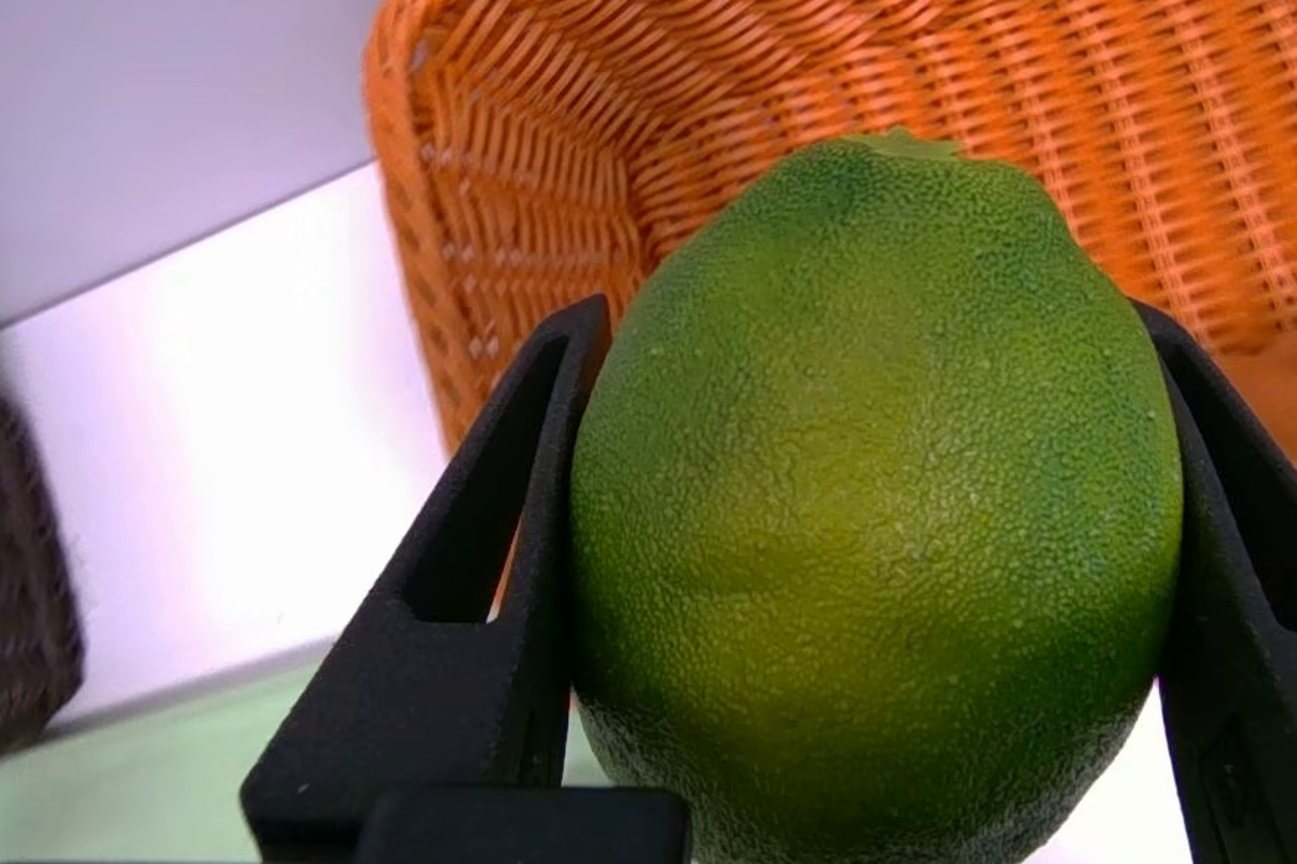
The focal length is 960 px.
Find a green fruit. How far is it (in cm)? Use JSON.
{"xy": [877, 507], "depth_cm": 7.9}
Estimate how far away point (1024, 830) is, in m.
0.089
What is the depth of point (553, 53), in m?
0.267
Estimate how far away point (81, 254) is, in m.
0.349
